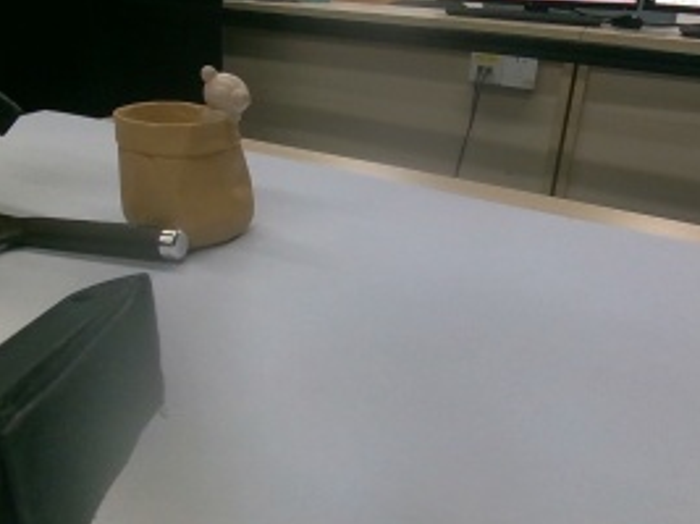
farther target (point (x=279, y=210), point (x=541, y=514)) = Point (x=279, y=210).
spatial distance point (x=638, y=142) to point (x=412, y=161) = 1.9 ft.
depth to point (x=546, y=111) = 4.6 ft.
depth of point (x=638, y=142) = 4.5 ft.
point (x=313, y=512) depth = 0.6 ft.
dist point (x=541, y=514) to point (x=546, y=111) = 4.5 ft.
